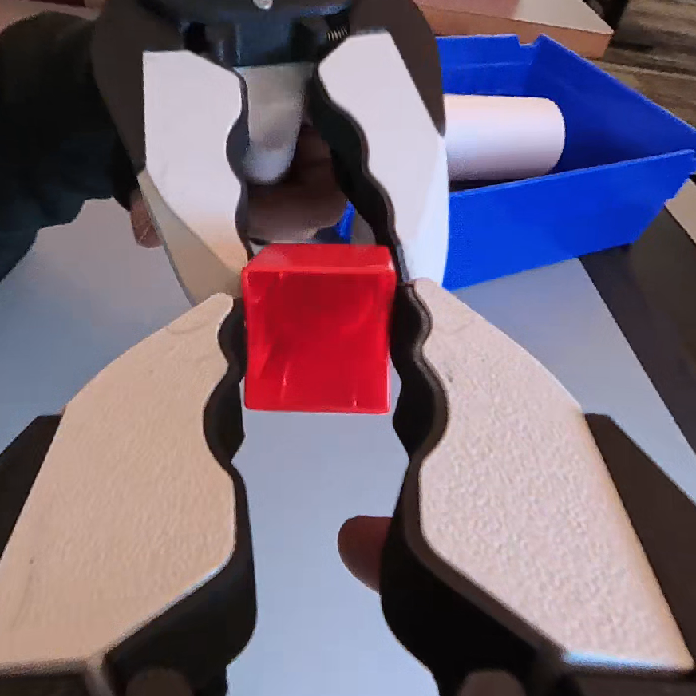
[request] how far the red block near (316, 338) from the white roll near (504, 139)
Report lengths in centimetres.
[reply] I'd say 47 cm.
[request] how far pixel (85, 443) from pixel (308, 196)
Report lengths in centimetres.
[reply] I'd say 16 cm.
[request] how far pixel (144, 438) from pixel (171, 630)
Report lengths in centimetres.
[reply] I'd say 3 cm.
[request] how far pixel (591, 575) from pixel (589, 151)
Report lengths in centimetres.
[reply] I'd say 60 cm.
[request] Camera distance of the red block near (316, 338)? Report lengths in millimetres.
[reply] 136 mm.
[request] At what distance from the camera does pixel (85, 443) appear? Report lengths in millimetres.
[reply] Estimated at 87 mm.
